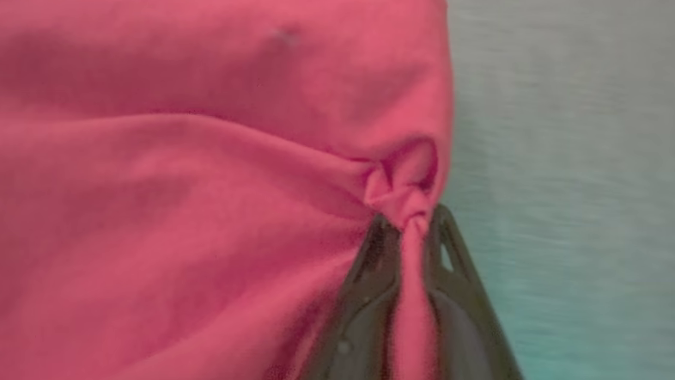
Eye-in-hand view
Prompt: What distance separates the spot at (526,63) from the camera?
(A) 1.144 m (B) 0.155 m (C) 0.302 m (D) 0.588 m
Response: (B) 0.155 m

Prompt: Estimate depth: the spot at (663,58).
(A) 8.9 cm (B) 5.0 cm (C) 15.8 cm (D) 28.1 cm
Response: (C) 15.8 cm

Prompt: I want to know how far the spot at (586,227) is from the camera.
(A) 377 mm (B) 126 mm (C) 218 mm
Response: (B) 126 mm

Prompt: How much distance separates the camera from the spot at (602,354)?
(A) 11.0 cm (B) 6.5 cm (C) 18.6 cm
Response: (A) 11.0 cm

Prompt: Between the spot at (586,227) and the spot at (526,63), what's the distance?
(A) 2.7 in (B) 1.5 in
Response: (A) 2.7 in

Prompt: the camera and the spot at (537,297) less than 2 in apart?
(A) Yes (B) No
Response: (B) No

